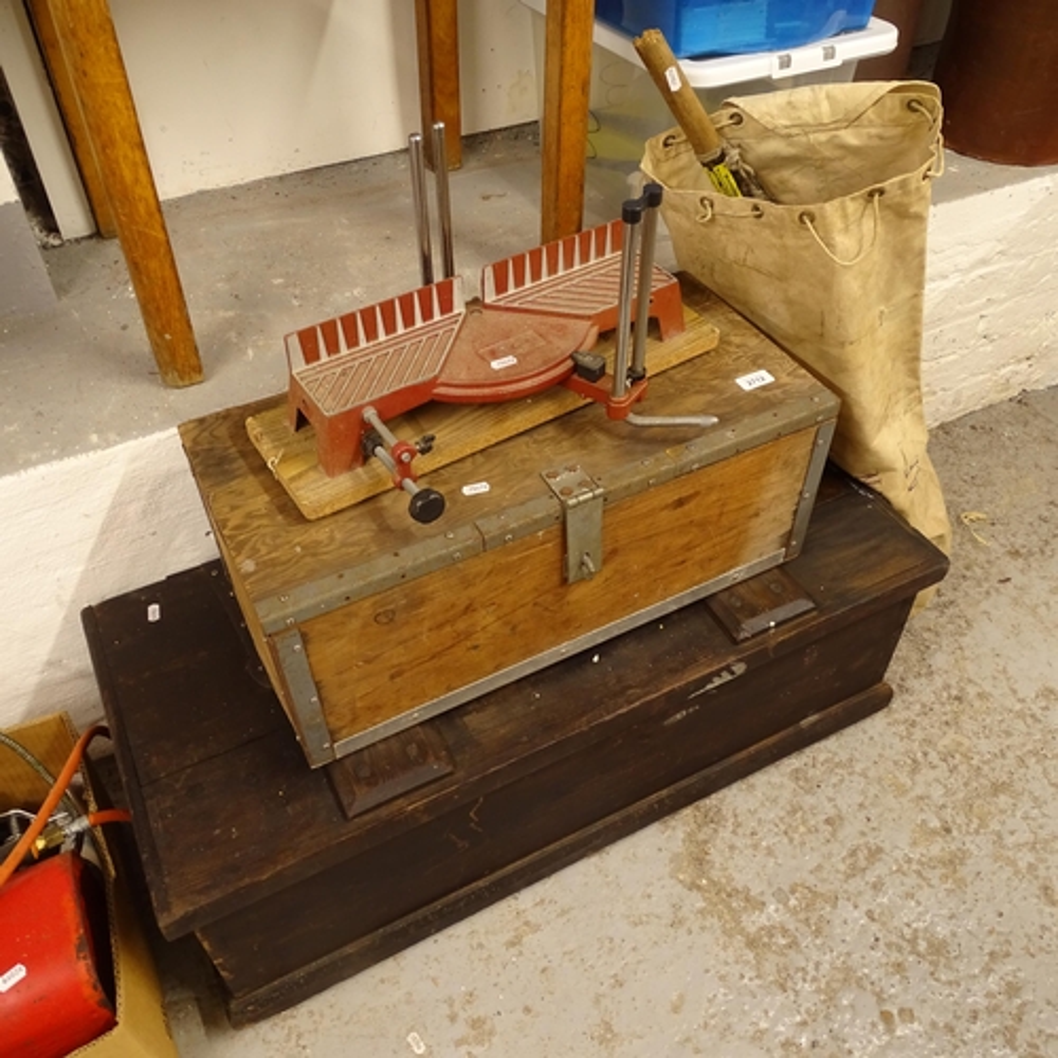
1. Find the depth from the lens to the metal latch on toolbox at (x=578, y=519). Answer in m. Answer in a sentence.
Measured from the camera, the metal latch on toolbox at (x=578, y=519) is 1.605 m away.
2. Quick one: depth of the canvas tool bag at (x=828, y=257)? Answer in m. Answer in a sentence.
The canvas tool bag at (x=828, y=257) lies at roughly 1.738 m from the camera.
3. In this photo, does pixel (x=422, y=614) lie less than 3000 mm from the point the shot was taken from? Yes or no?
yes
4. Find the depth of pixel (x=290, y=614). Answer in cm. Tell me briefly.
The camera is separated from pixel (x=290, y=614) by 150.6 cm.
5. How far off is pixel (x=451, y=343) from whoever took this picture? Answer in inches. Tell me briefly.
From the lens, pixel (x=451, y=343) is about 65.1 in away.
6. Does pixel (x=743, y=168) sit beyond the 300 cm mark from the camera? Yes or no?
no
